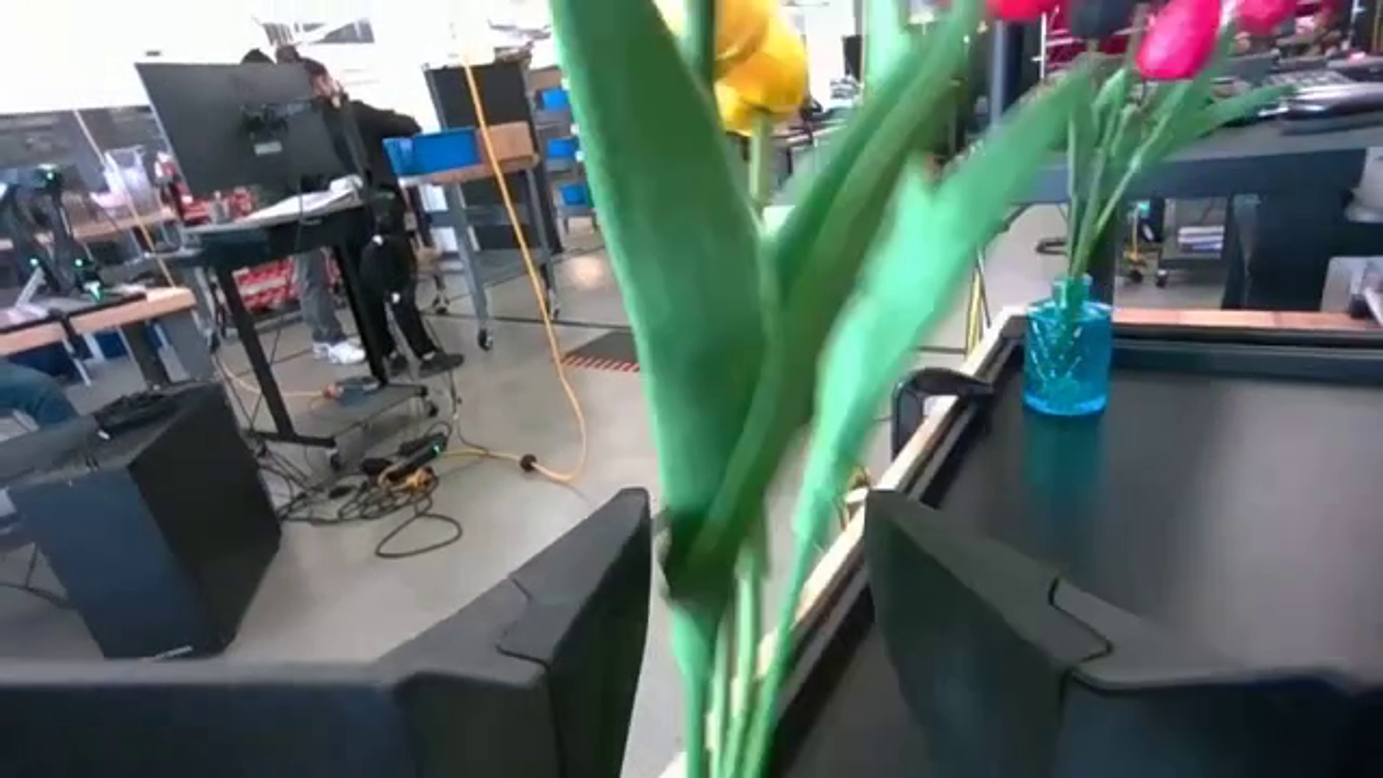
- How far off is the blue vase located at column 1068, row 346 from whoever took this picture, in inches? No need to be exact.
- approximately 22 in
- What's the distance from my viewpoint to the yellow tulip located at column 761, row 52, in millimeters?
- approximately 173 mm
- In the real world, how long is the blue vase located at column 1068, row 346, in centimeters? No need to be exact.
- approximately 11 cm
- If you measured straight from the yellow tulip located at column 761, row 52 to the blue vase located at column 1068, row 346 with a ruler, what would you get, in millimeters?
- approximately 471 mm
